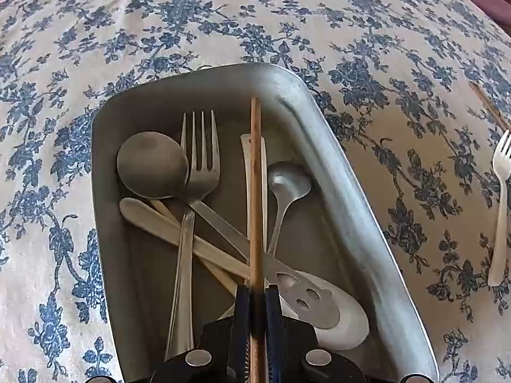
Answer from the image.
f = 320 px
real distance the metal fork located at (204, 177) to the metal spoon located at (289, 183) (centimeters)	5.2
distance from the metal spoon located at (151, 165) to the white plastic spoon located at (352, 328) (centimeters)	14.3
